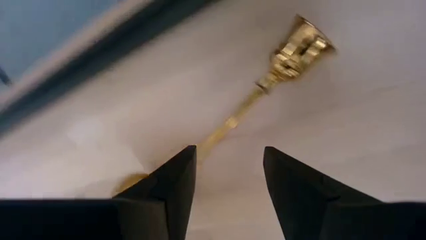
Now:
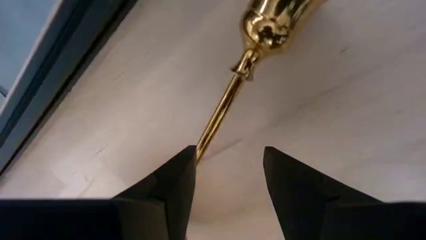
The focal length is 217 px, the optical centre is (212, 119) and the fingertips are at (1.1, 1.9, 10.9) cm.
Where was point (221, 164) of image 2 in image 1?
[225, 150]
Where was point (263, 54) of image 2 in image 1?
[282, 80]
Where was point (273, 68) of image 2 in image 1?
[287, 89]
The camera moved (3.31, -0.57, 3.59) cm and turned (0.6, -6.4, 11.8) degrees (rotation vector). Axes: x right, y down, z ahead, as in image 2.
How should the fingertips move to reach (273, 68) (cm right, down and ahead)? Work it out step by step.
Same point in image 1: (287, 89)
Lens distortion: small
With the camera's turn undone = (287, 89) rotated by (-0.6, 6.4, -11.8) degrees = (307, 72)
Parallax in x = 307 - 273 = 34 px
Pixels from centre = 307 - 212 = 95 px
Depth = (focal length * move right - pixels from centre * move ahead) / parallax = (217 * 3.31 - 95 * 3.59) / 34 = (718.27 - 341.05) / 34 = 377.22 / 34 = 11.1 cm
Right of the camera = (x - centre x) * depth / focal length = (273 - 212) * 11.1 / 217 = 3.1 cm
Down from the camera = (y - centre y) * depth / focal length = (68 - 119) * 11.1 / 217 = -2.6 cm
Offset = (right, down, depth) - fingertips = (3.1, -2.6, 11.1) - (1.1, 1.9, 10.9) = (2.0, -4.5, 0.2) cm
Between the fingers? no
